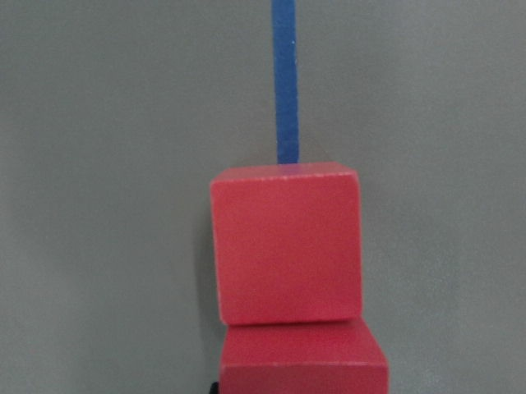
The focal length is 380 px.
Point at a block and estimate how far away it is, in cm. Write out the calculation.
Position in the image: (285, 219)
Edge pixels: (215, 246), (360, 240)
Apparent size = sqrt((360 - 215)^2 + (246 - 240)^2) = 145 px
Physical size: about 4.8 cm
Depth = focal length * physical size / apparent size = 380 * 4.8 / 145 = 12.6 cm
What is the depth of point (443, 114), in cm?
16.5
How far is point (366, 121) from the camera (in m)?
0.166
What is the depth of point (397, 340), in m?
0.182
